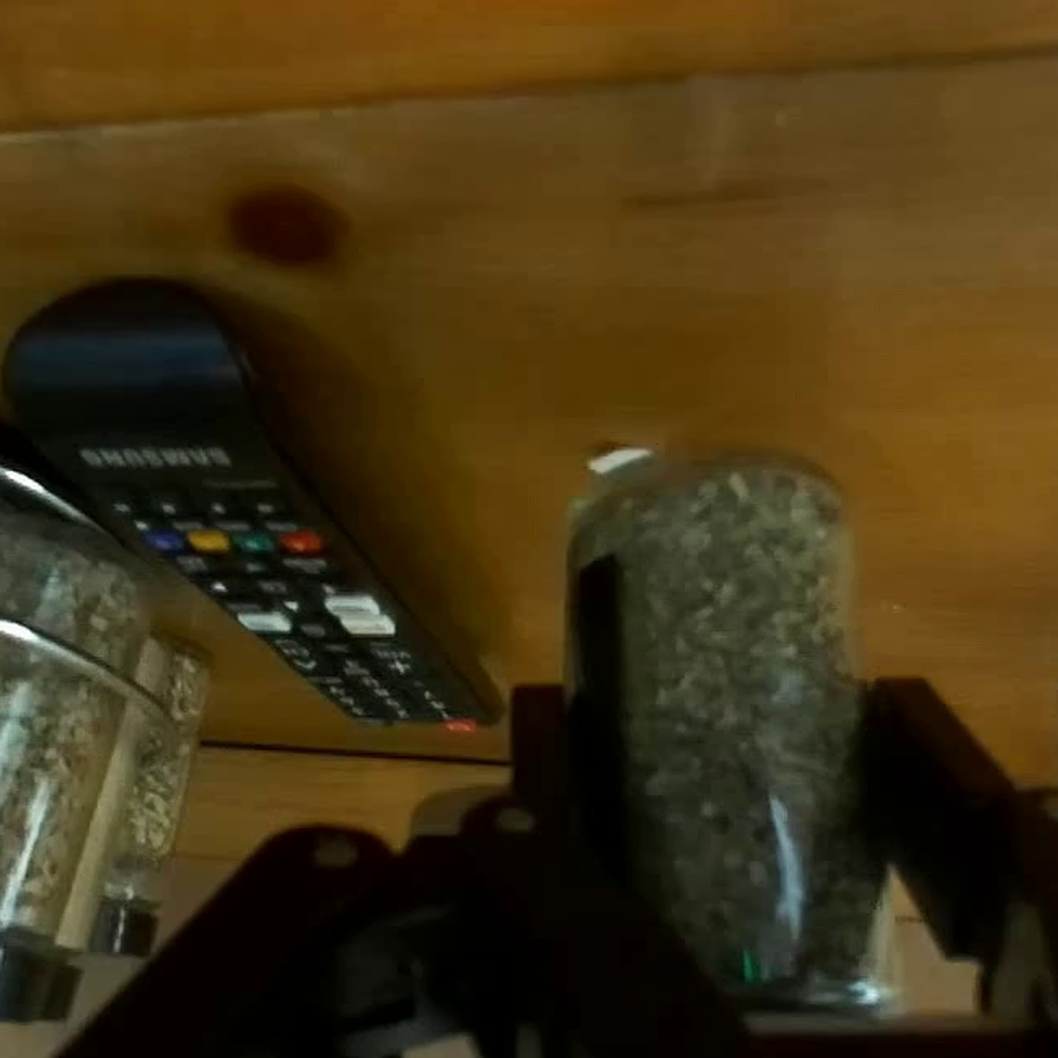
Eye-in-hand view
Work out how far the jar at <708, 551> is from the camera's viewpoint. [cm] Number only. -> 15.2
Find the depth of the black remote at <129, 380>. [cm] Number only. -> 17.9
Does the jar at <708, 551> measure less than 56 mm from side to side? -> Yes.
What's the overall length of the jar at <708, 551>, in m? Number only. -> 0.069
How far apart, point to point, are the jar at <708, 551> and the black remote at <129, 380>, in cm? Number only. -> 9.0
